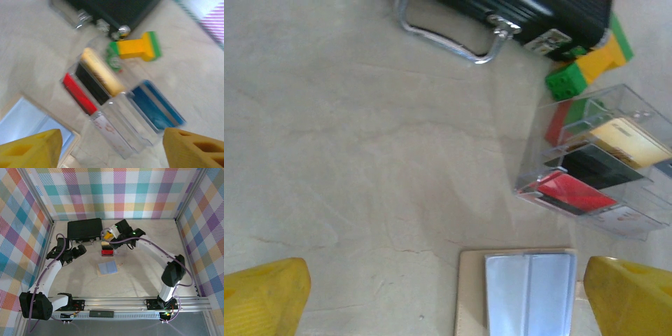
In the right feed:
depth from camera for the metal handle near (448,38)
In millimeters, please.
~251 millimeters
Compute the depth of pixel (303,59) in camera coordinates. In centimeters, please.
~20.9 centimeters
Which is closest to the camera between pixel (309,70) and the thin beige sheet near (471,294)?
pixel (309,70)
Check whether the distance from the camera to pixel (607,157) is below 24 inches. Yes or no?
yes
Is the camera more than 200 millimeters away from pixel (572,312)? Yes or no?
yes
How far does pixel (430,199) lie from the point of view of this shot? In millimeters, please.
~253 millimeters
